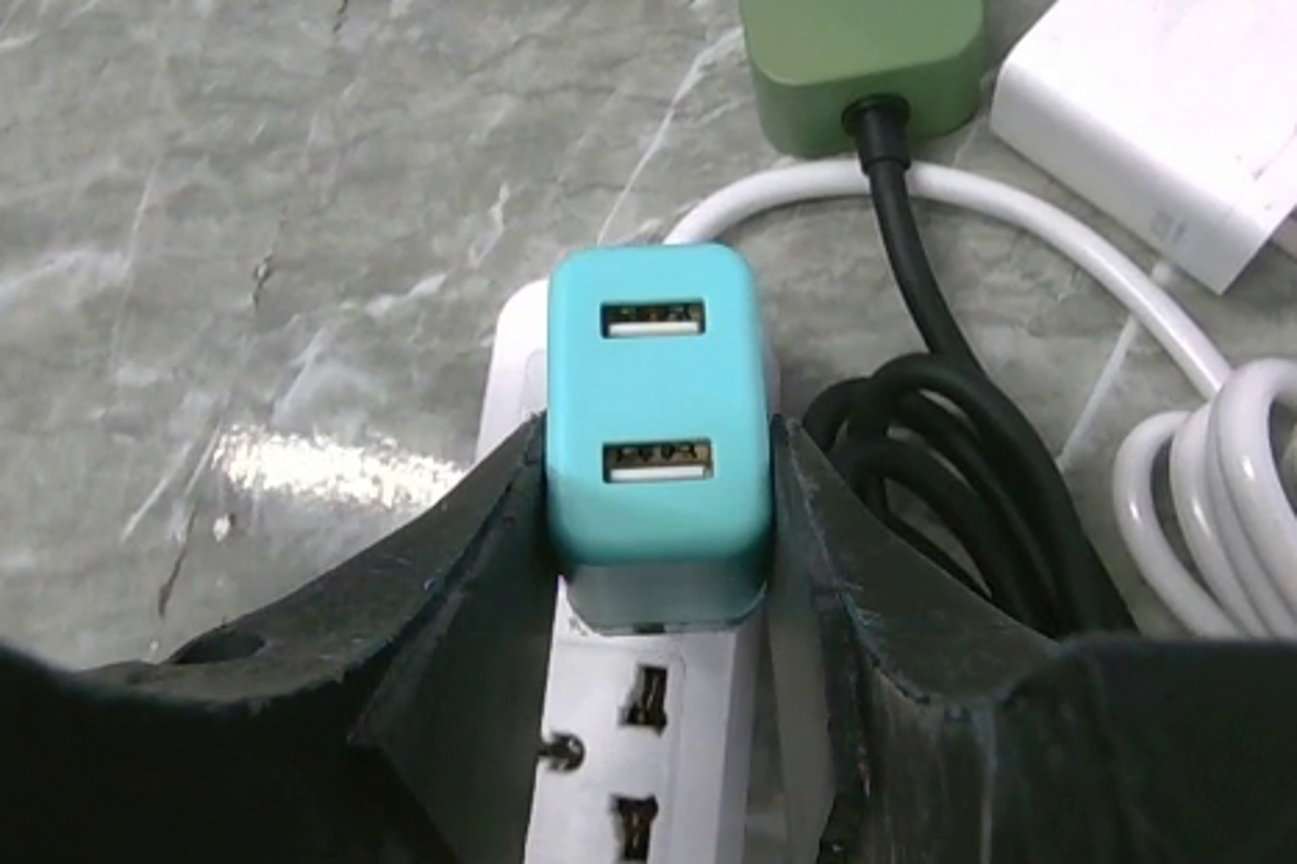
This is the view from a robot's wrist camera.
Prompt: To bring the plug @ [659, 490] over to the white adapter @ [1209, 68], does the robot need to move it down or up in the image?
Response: up

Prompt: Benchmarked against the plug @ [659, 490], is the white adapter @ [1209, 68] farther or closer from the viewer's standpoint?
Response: farther

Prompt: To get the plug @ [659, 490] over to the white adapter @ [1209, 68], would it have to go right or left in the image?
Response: right

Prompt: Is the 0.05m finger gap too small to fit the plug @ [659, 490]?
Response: no

